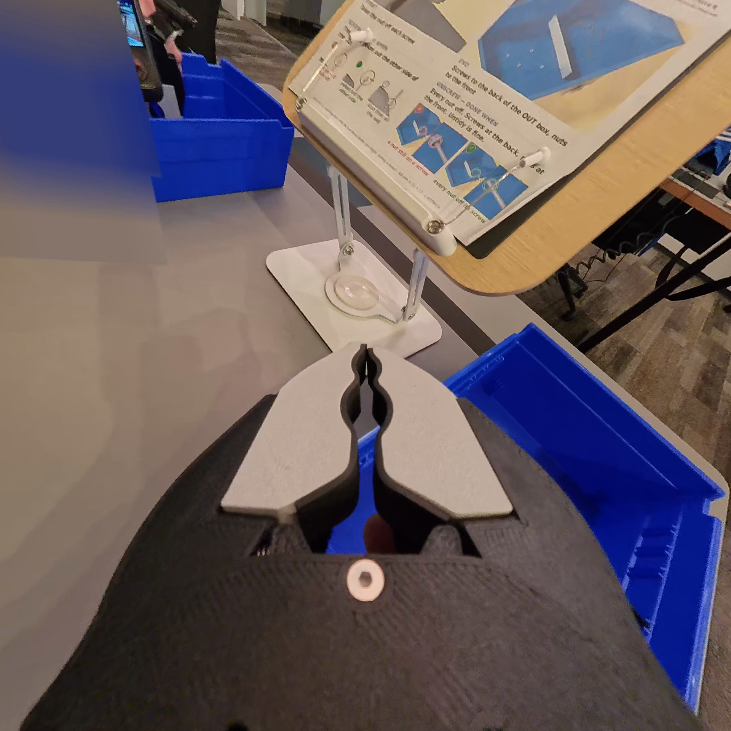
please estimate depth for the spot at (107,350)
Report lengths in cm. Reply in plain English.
The spot at (107,350) has a depth from the camera of 28.6cm.
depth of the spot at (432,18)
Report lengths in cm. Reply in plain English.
The spot at (432,18) lies at roughly 26.8cm from the camera.
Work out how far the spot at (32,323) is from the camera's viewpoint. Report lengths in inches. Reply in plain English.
In this image, the depth of the spot at (32,323) is roughly 11.1in.
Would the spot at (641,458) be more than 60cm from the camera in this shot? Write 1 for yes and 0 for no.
0
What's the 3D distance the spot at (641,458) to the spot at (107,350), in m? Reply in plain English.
The distance from the spot at (641,458) to the spot at (107,350) is 0.513m.
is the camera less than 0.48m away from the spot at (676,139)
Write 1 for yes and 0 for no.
1
